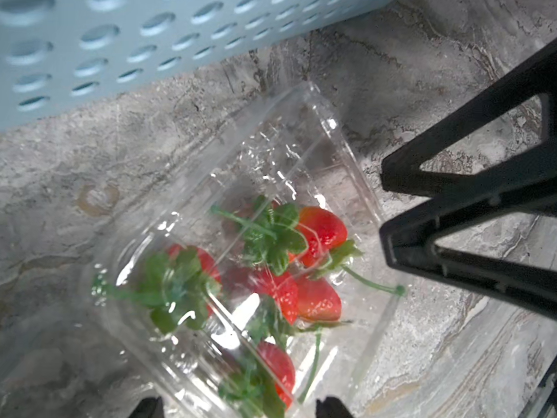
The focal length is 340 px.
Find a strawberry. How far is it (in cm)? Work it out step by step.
Position in the image: (318, 300)
Edge pixels: (318, 279), (318, 321)
Size in pixels = 321 - 279 = 42 px
Real size ≈ 1.8 cm
Distance = focal length × real size / size in pixels = 340 × 1.8 / 42 = 14.6 cm
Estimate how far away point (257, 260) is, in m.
0.141
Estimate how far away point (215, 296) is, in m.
0.131
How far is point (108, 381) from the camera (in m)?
0.122
